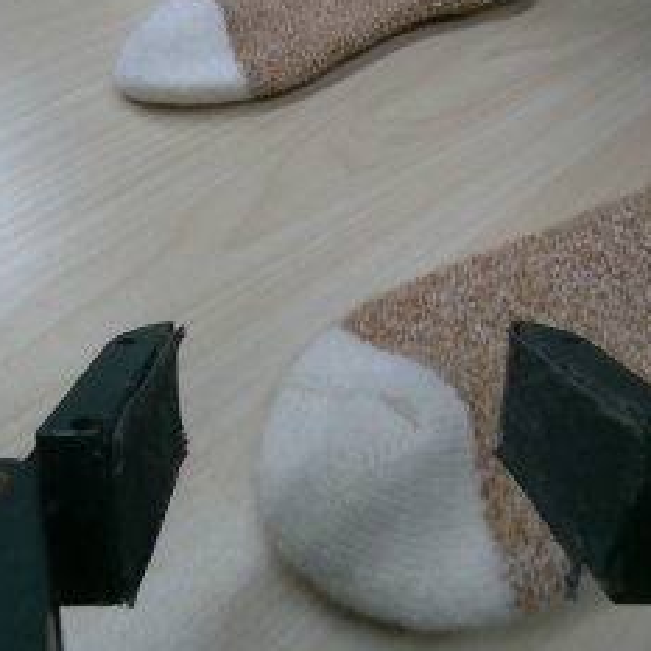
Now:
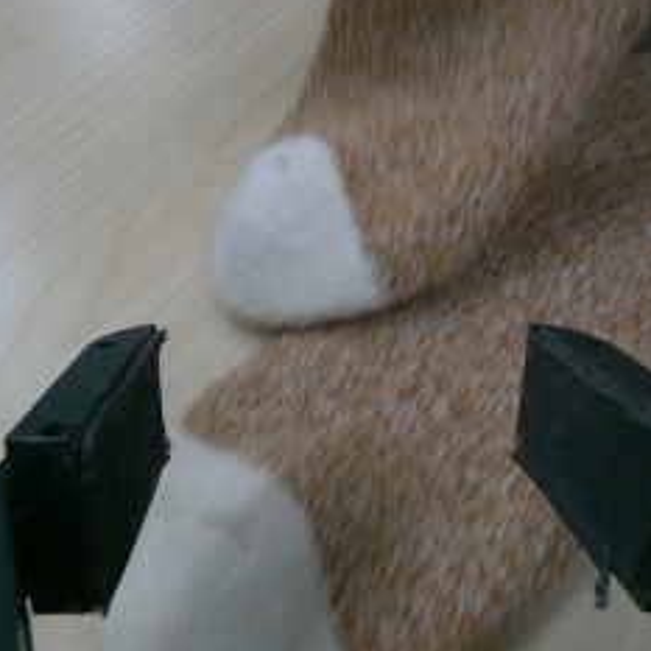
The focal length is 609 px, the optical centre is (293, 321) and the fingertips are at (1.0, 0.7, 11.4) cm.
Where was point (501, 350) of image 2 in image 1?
[649, 316]
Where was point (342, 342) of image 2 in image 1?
[498, 284]
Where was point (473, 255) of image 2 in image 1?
[627, 233]
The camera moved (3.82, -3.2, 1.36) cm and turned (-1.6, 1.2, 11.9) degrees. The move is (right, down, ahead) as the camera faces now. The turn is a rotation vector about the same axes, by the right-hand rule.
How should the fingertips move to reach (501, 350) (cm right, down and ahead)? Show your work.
In image 1: (649, 316)
Lens distortion: small
Corrected for the turn = (649, 316) rotated by (1.6, -1.2, -11.9) degrees = (623, 228)
Shift in x = 623 - 501 = 122 px
Pixels from centre = 623 - 293 = 330 px
Depth = (focal length × move right - pixels from centre × move ahead) / shift = (609 × 3.82 - 330 × 1.36) / 122 = (2326.38 - 448.8) / 122 = 1877.58 / 122 = 15.4 cm
Right of the camera = (x - centre x) × depth / focal length = (501 - 293) × 15.4 / 609 = 5.3 cm
Down from the camera = (y - centre y) × depth / focal length = (350 - 321) × 15.4 / 609 = 0.7 cm
Offset = (right, down, depth) - fingertips = (5.3, 0.7, 15.4) - (1.0, 0.7, 11.4) = (4.3, 0.0, 4.0) cm
Is that point where the fingertips would close? no
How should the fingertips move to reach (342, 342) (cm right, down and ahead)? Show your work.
In image 1: (498, 284)
Lens distortion: small
Corrected for the turn = (498, 284) rotated by (1.6, -1.2, -11.9) degrees = (471, 227)
Shift in x = 471 - 342 = 129 px
Pixels from centre = 471 - 293 = 178 px
Depth = (focal length × move right - pixels from centre × move ahead) / shift = (609 × 3.82 - 178 × 1.36) / 129 = (2326.38 - 242.08) / 129 = 2084.3 / 129 = 16.2 cm
Right of the camera = (x - centre x) × depth / focal length = (342 - 293) × 16.2 / 609 = 1.3 cm
Down from the camera = (y - centre y) × depth / focal length = (342 - 321) × 16.2 / 609 = 0.6 cm
Offset = (right, down, depth) - fingertips = (1.3, 0.6, 16.2) - (1.0, 0.7, 11.4) = (0.3, -0.1, 4.8) cm
Is that point where the fingertips would close? no
